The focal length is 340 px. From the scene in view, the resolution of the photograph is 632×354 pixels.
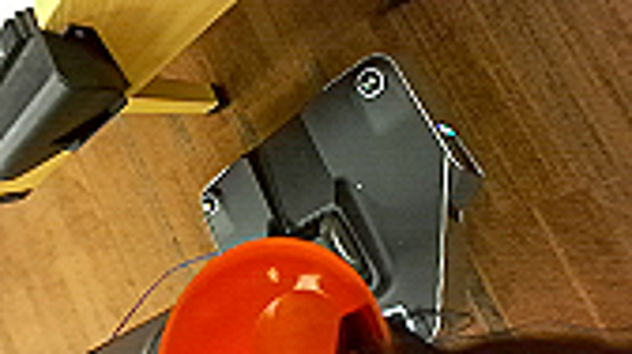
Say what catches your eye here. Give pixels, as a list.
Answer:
- orange-red bowl (276, 306)

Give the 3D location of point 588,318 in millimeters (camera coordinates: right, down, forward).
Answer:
(619, 320, 767)

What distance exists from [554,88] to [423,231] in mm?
454

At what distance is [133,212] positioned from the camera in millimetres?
1590

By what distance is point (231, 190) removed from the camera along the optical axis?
88.4cm

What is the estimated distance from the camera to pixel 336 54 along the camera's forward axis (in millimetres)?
969

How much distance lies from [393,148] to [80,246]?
1973 mm

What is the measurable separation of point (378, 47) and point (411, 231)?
529mm

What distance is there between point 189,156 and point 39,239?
5.118 ft

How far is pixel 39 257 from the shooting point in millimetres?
2189

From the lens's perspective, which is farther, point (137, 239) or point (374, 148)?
point (137, 239)

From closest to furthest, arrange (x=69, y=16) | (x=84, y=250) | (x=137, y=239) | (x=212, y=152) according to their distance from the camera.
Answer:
(x=69, y=16)
(x=212, y=152)
(x=137, y=239)
(x=84, y=250)

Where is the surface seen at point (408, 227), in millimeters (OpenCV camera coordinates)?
(173, 95, 635)

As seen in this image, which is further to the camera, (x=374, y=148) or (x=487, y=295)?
(x=487, y=295)

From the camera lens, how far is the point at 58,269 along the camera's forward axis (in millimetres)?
2084

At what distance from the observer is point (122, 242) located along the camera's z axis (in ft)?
5.52

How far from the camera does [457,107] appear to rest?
833 millimetres

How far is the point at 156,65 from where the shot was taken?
1.339 feet
